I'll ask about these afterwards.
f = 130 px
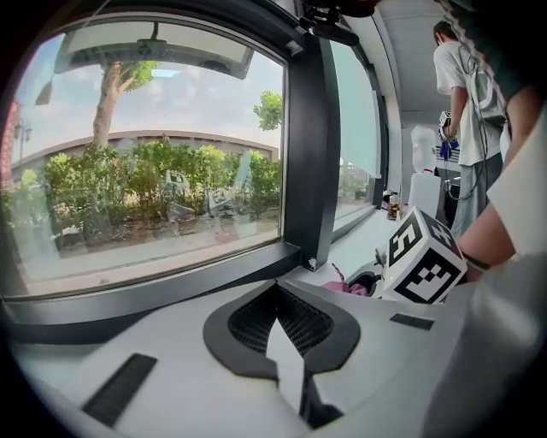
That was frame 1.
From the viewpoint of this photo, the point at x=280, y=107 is 29.7 cm away.
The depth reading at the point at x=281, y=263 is 28.5 cm.
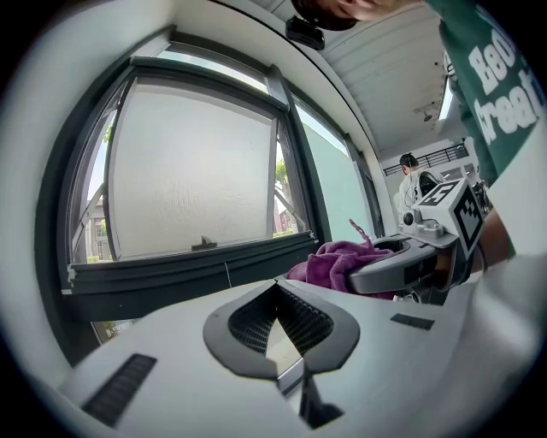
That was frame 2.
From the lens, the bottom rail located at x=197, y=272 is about 25.8 cm away.
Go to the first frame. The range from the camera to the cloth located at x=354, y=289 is 17.7 cm.
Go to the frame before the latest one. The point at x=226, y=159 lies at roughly 25.0 cm from the camera.
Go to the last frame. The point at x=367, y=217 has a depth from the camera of 170.1 cm.
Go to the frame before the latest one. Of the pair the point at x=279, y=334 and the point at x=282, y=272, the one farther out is the point at x=282, y=272.
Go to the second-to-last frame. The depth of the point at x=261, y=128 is 28.3 cm.
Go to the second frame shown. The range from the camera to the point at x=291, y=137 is 62.0 cm.
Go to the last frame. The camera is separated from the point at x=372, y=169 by 232.3 cm.
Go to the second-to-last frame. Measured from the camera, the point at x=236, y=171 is 27.0 cm away.
